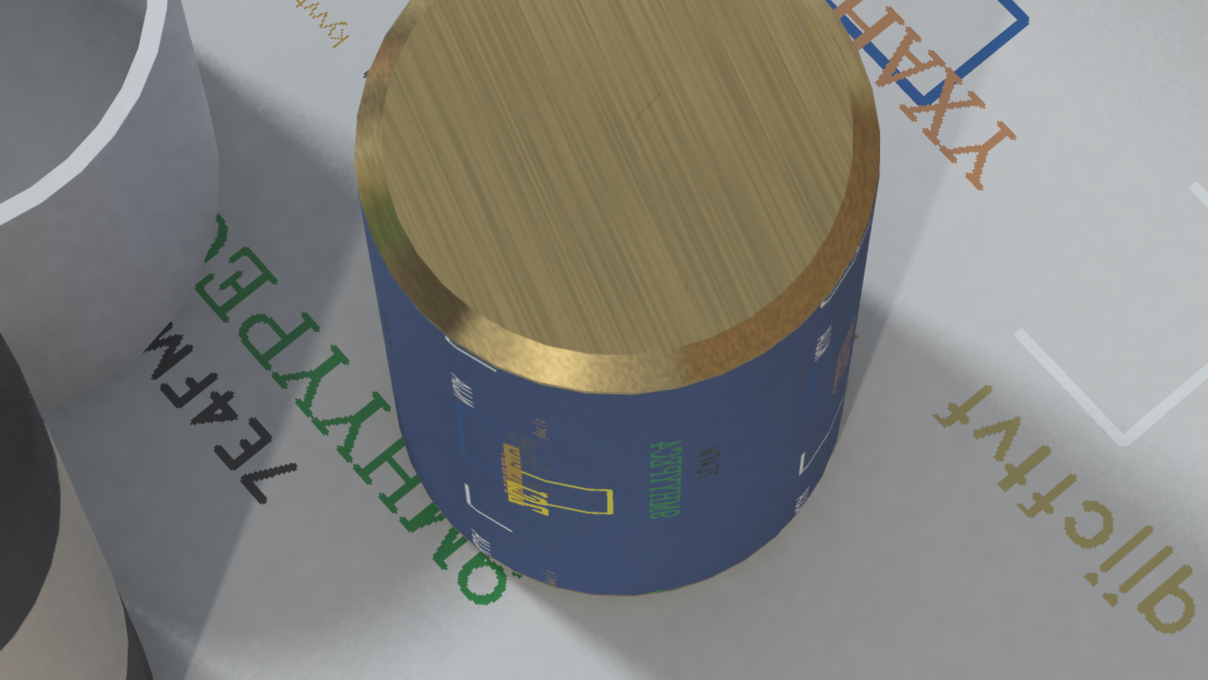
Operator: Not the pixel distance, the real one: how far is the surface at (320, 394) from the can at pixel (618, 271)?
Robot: 12.2 centimeters.
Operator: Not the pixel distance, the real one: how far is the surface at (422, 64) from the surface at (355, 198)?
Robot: 11.4 centimeters.
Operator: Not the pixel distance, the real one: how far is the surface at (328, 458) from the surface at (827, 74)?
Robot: 13.6 centimeters.
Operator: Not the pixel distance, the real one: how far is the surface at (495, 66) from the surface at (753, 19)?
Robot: 3.7 centimeters.
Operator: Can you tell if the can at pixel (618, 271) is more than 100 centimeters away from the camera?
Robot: Nope.
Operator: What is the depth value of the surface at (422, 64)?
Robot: 56.0 centimeters.
